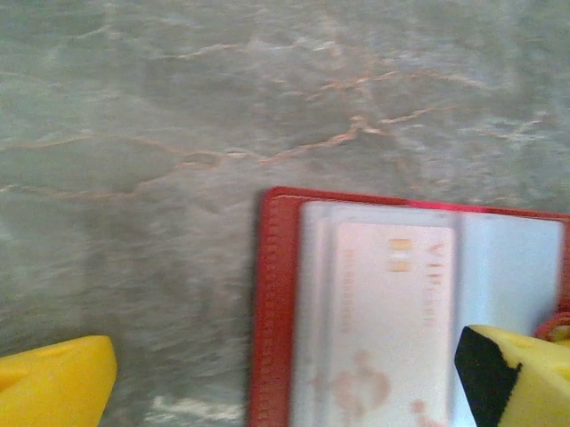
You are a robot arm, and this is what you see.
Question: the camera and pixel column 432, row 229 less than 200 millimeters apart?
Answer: yes

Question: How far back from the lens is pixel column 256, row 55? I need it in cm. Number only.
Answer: 11.5

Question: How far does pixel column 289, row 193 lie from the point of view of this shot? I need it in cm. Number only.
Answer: 11.8

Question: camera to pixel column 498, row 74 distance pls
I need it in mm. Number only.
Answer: 158

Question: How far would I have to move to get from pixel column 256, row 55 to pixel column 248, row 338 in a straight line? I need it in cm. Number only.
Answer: 9.3

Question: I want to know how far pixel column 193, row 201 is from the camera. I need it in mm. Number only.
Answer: 108

